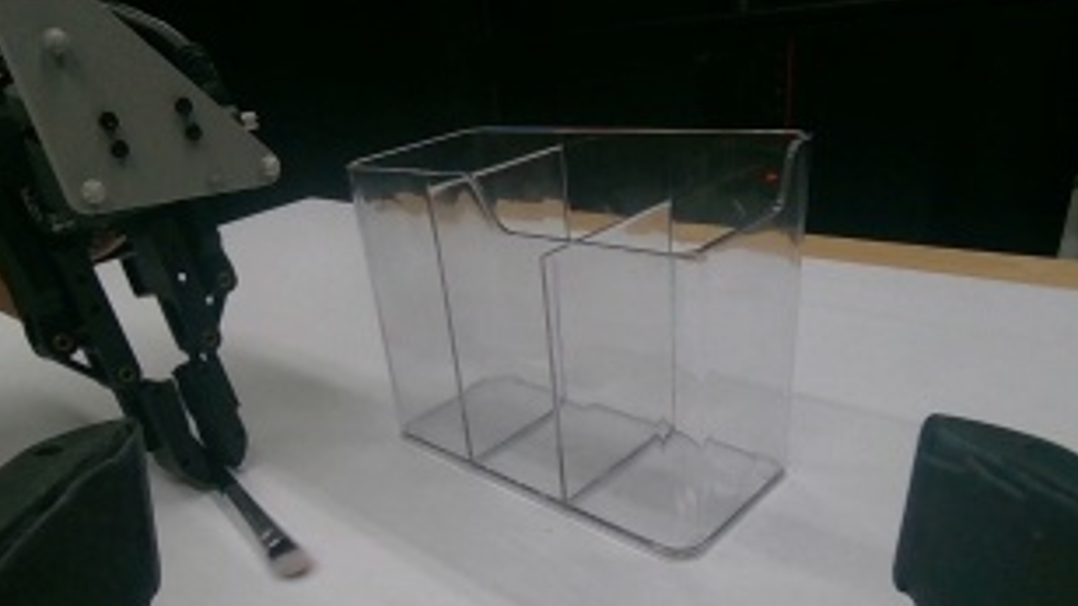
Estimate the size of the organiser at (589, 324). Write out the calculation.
Actual span ≈ 13.0 cm
Edges: (384, 337), (793, 344)
Span in the image = sqrt((793 - 384)^2 + (344 - 337)^2) = 409 px
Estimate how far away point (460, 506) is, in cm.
24.4
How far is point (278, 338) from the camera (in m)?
0.40
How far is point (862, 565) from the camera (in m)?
0.20
